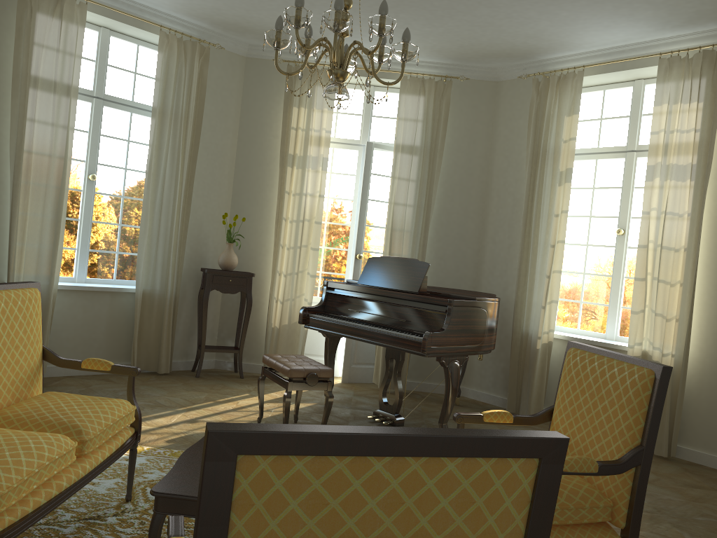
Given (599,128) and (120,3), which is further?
(599,128)

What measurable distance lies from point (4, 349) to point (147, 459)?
1338mm

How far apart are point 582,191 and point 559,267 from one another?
949 millimetres

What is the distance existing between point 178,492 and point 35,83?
4462 mm

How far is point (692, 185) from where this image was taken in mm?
5137

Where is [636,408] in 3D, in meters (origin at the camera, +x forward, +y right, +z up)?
(2.48, 1.11, -0.56)

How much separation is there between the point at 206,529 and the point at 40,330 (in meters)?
2.57

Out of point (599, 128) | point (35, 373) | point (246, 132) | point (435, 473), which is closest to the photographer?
point (435, 473)

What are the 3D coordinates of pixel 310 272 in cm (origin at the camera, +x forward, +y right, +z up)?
(674, -52, -3)

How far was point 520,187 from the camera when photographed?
21.4ft

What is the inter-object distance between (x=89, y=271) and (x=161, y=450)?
287 centimetres

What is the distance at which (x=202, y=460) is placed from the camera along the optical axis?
100 cm

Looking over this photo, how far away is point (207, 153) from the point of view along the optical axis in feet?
21.9

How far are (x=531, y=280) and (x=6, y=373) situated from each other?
4758 mm

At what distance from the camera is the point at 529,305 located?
6.22 metres

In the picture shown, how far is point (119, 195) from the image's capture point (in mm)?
6391

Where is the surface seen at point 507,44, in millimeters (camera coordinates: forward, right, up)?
(6002, 1445, 2169)

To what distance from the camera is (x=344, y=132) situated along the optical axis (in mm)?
7206

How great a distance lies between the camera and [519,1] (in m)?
5.04

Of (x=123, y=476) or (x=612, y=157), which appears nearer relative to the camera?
(x=123, y=476)

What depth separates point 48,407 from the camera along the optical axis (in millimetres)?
2755

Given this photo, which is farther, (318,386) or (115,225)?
(115,225)

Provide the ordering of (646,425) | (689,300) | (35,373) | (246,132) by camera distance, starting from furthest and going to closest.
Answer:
(246,132) → (689,300) → (35,373) → (646,425)
